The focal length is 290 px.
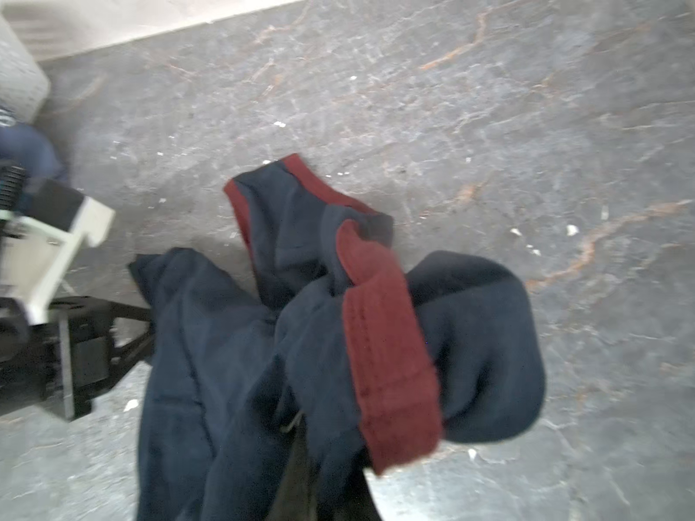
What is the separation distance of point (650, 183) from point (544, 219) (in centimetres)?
9.8

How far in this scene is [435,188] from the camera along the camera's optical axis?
312mm

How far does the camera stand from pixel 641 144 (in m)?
0.304

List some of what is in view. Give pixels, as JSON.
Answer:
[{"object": "red band", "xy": [388, 351]}]

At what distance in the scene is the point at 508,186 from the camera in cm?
30.4

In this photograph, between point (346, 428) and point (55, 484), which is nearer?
point (346, 428)

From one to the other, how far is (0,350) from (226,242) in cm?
18.9

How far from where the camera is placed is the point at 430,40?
1.231 feet

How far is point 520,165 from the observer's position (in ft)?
1.018

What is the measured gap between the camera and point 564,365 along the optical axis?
0.825 ft

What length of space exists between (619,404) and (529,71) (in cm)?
32.1

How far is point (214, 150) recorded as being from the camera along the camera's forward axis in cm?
35.8

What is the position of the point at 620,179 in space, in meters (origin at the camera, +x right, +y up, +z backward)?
(0.257, 0.072, -0.295)

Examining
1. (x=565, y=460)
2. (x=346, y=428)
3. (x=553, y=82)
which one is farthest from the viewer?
(x=553, y=82)

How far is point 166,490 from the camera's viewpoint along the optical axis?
21.6 centimetres

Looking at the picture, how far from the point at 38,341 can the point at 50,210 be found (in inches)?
3.17

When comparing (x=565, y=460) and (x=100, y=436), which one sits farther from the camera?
(x=100, y=436)

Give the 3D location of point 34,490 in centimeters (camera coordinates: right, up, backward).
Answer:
(-30.0, -20.7, -25.7)
